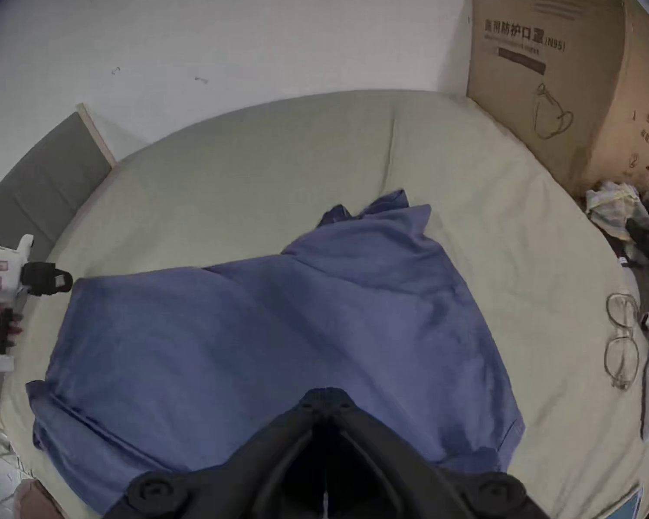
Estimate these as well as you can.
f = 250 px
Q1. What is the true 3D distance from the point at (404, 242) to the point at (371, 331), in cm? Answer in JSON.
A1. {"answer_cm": 10.6}

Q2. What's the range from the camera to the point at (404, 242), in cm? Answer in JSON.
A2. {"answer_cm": 25.8}

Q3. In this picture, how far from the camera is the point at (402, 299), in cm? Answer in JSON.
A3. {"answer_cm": 22.3}

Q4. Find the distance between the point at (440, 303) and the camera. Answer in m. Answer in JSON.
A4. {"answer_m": 0.218}

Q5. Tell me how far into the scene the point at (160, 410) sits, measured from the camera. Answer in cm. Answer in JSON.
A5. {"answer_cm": 17.2}

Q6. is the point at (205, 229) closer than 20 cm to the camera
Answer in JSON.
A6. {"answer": false}

